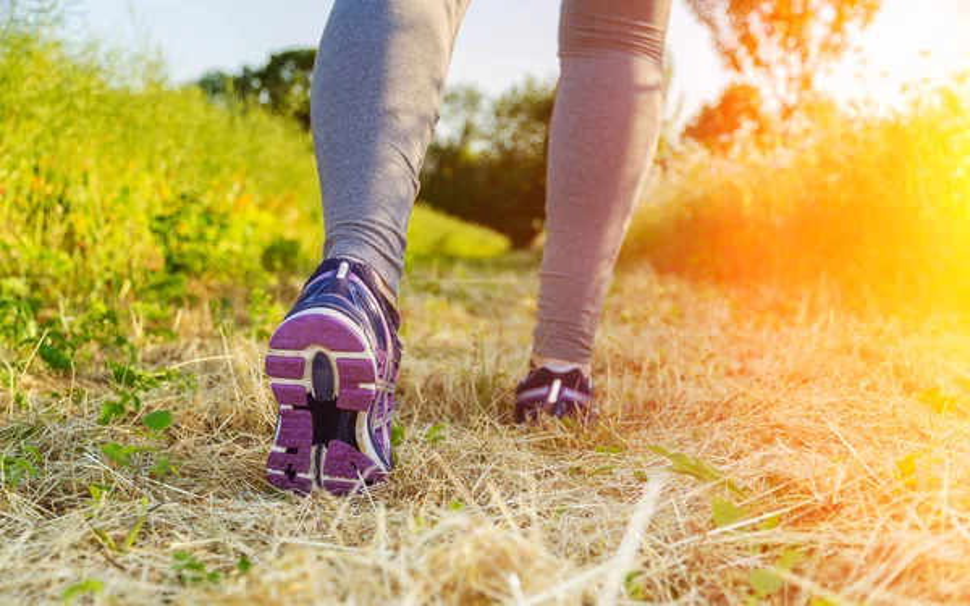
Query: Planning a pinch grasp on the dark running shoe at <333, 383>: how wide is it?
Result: 10.5 centimeters
